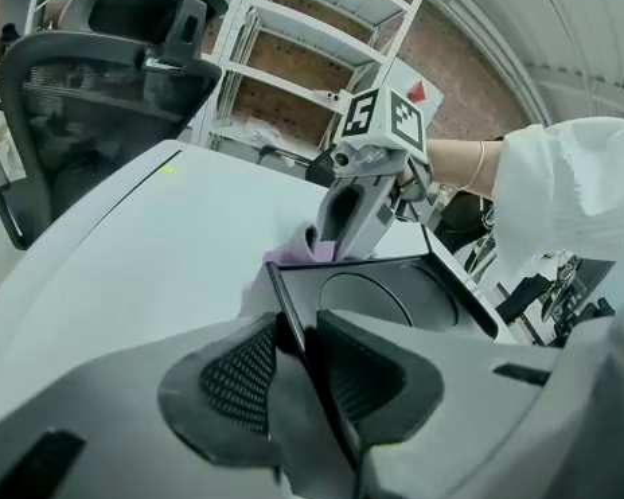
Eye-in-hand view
[request] Kindly provide the distance between the surface at 362,202 and the surface at 389,43. (Unit: centimeters) Digits only.
[reply] 159.7
[request] i need the depth for the surface at 245,280
(Unit: centimeters) Digits only.
[reply] 21.4
[request] What's the z-distance of the surface at 362,202 from the camera? (Unit: centimeters) Digits only.
[reply] 20.5
[request] For this image, determine the depth of the surface at 418,281. (Unit: centimeters) Digits only.
[reply] 19.2
[request] The surface at 365,81 is how far from the surface at 245,280? (Unit: centimeters) Digits only.
[reply] 173.5
